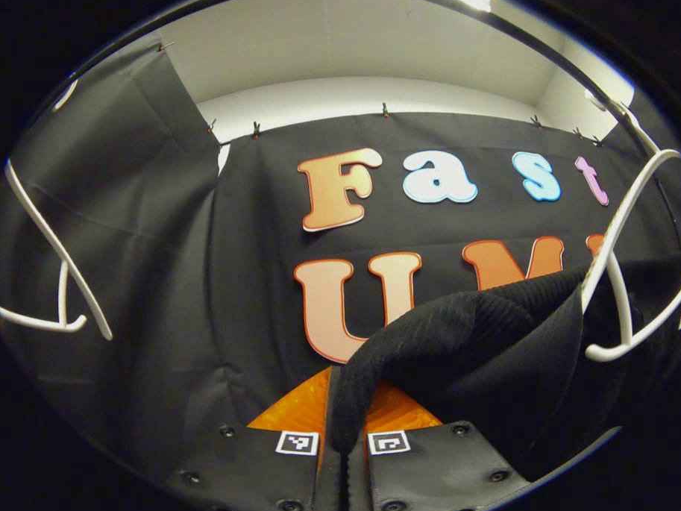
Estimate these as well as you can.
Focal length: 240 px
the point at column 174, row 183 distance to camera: 23.6 in
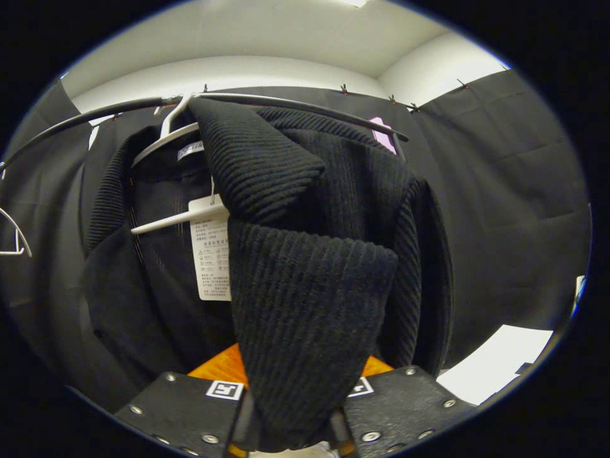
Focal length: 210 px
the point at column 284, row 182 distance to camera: 3.2 in
